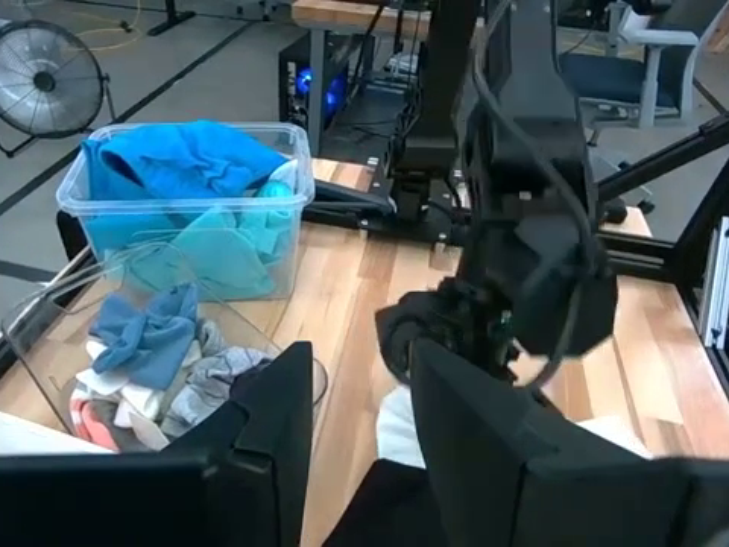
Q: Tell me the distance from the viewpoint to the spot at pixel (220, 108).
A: about 108.6 inches
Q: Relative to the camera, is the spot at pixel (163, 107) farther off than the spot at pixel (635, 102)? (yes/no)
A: yes
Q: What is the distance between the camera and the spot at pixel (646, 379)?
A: about 21.7 inches
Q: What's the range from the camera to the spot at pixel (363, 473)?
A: about 17.1 inches
